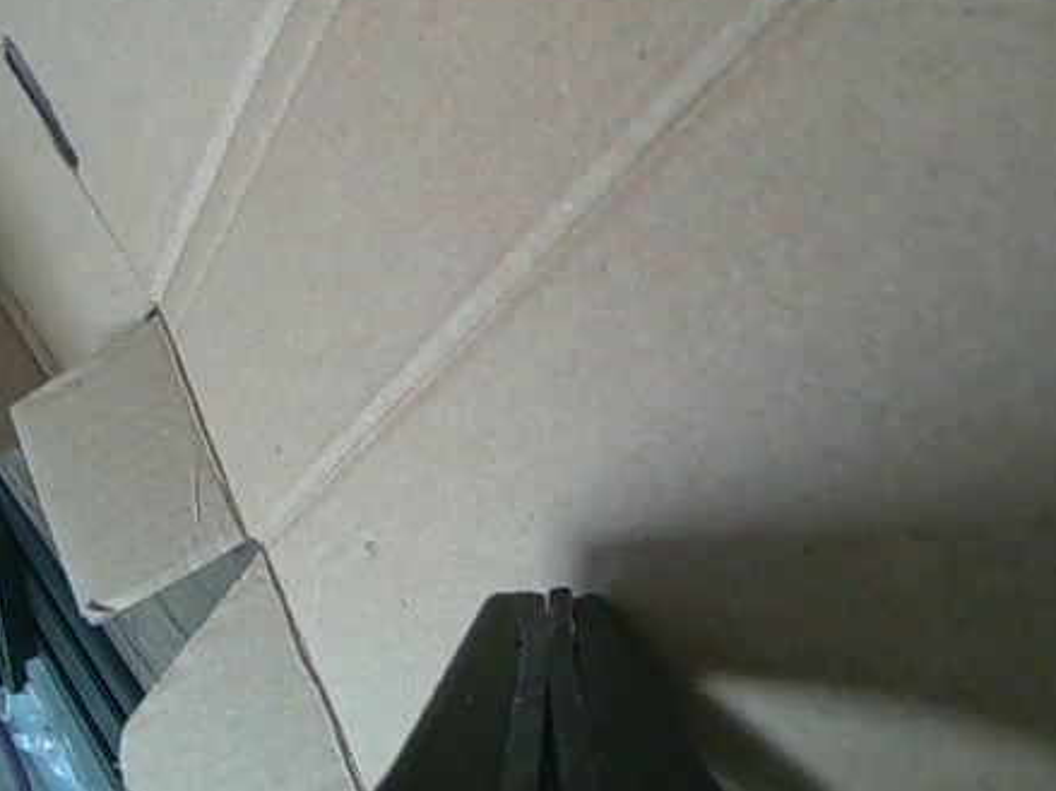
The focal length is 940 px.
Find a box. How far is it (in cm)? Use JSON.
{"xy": [708, 179], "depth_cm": 7.2}
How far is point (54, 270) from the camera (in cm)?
20.8
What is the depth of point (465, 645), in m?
0.080
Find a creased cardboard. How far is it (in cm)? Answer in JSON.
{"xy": [126, 472], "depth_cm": 16.8}
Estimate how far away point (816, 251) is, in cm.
6.7
